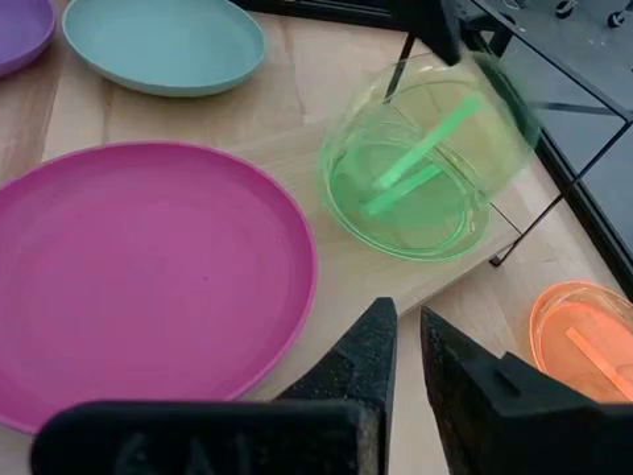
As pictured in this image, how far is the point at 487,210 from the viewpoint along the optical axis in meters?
0.37

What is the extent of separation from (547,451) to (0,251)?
28.1cm

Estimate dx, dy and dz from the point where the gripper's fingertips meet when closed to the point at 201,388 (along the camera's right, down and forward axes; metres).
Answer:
(-0.082, 0.060, 0.124)

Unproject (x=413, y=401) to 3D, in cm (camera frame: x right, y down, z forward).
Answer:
(7.0, 11.8, 30.2)

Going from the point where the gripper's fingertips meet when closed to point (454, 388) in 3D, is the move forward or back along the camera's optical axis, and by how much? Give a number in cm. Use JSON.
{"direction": "back", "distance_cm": 3.2}

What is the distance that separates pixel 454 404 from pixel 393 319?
2.2cm

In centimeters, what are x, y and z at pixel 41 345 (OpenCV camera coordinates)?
(-14.2, 5.6, 23.6)

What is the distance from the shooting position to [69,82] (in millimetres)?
421

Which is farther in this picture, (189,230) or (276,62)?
(276,62)

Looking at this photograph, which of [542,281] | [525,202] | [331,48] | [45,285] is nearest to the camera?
[45,285]

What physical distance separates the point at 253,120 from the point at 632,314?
1.380 feet

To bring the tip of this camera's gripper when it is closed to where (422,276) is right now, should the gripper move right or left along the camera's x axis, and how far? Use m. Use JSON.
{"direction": "right", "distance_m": 0.059}

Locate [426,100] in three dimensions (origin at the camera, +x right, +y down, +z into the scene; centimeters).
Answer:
(8.7, -10.8, 33.2)

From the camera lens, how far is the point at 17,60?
0.40 metres

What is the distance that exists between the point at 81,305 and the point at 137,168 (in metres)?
0.10

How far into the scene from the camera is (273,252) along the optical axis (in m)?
0.28

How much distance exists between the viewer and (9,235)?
252mm

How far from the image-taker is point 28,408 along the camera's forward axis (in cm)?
20.6

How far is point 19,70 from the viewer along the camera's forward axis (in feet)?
1.36

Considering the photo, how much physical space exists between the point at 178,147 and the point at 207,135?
0.408 ft

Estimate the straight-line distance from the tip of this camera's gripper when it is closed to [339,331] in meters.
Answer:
0.18

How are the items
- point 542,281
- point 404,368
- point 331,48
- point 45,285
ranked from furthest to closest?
point 331,48 → point 542,281 → point 404,368 → point 45,285

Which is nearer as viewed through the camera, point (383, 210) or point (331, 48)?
point (383, 210)

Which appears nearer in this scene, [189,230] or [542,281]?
[189,230]

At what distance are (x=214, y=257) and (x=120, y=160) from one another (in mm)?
90

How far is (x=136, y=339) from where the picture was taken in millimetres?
248

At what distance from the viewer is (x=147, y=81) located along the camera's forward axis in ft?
1.33
